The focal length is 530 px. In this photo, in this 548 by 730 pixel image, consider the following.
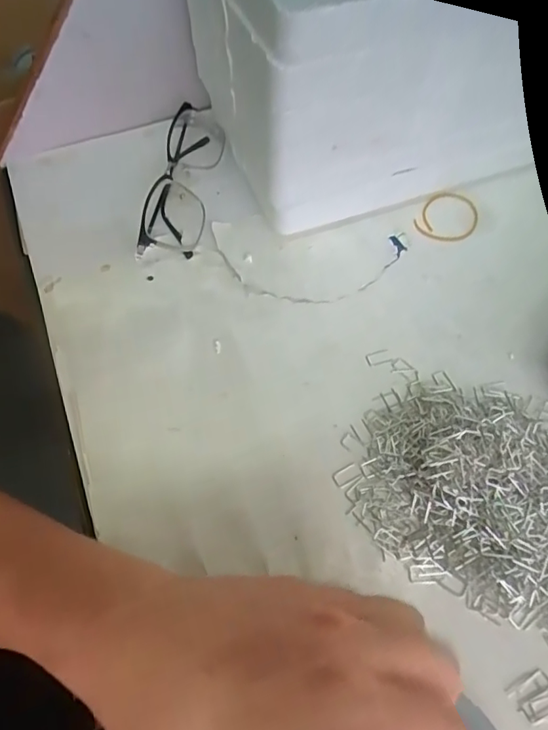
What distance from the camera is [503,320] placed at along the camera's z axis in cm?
33.7

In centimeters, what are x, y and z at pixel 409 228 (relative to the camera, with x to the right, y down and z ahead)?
(9.7, -9.8, 37.8)

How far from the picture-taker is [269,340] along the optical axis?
1.096ft

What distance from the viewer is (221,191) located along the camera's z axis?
0.400m

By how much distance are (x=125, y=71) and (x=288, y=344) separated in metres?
0.207

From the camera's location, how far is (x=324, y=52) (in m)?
0.250

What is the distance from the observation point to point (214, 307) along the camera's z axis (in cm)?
34.6

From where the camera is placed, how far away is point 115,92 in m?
0.370

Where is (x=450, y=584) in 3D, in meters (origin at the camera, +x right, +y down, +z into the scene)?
(0.087, 0.109, 0.260)

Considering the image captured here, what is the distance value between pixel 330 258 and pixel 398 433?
0.137 meters

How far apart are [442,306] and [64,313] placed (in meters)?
0.247

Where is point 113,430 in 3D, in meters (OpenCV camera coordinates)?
(-0.092, 0.038, 0.302)

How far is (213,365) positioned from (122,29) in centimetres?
18.6

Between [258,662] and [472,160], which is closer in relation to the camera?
[258,662]

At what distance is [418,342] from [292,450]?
0.352 feet

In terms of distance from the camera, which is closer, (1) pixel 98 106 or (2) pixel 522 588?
(2) pixel 522 588

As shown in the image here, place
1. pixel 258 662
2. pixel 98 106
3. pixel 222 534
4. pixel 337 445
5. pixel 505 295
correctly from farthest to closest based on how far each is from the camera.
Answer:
pixel 98 106
pixel 505 295
pixel 337 445
pixel 222 534
pixel 258 662

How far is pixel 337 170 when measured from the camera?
332 millimetres

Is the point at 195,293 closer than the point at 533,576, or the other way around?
the point at 533,576

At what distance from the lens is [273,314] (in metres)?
0.346

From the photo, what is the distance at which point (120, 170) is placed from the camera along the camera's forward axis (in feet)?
1.602

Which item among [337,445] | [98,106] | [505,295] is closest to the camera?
[337,445]

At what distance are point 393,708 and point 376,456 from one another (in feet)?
0.445
